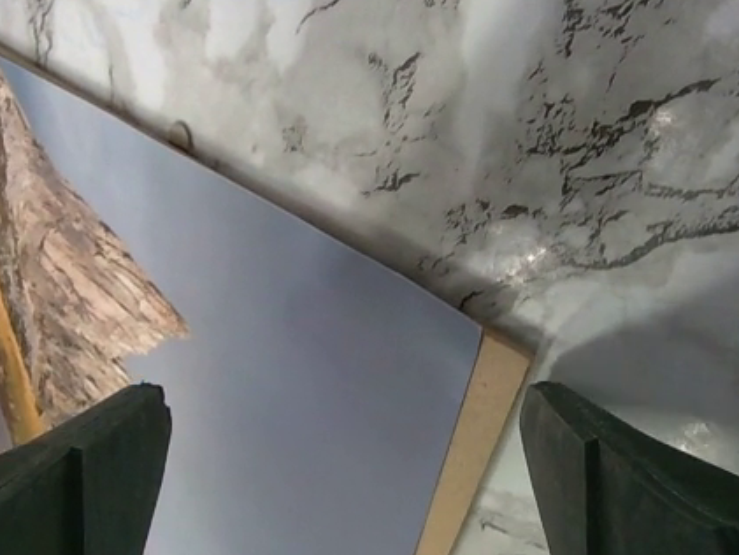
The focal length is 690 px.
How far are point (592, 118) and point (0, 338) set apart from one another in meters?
0.320

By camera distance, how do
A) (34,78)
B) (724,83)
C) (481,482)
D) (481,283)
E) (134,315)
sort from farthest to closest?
(134,315) > (34,78) > (481,482) > (481,283) > (724,83)

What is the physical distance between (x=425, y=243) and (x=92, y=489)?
84mm

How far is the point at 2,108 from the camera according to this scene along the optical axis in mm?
237

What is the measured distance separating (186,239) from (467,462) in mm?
103

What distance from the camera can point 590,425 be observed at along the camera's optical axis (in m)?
0.112

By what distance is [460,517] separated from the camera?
0.189 meters

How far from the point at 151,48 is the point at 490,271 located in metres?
0.106

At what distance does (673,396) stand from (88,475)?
0.351 feet

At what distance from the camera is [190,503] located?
0.968ft

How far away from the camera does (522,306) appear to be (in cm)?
14.6

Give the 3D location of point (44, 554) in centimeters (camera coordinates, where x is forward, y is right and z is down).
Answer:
(9.1, -4.4, 3.7)

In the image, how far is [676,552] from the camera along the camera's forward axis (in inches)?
3.00

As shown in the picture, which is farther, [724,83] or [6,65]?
[6,65]

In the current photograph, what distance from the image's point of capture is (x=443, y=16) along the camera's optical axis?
12.8cm

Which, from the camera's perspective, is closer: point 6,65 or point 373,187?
point 373,187

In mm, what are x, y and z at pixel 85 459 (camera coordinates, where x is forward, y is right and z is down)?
(105, -44, 28)

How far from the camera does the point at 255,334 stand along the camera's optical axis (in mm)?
207

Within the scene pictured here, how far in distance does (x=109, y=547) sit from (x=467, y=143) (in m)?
0.098

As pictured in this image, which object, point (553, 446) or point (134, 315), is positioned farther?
point (134, 315)

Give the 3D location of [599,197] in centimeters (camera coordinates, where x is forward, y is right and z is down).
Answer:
(12.5, 4.2, -1.4)

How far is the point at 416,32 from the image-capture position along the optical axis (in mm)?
133

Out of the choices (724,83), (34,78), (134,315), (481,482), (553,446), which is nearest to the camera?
(724,83)
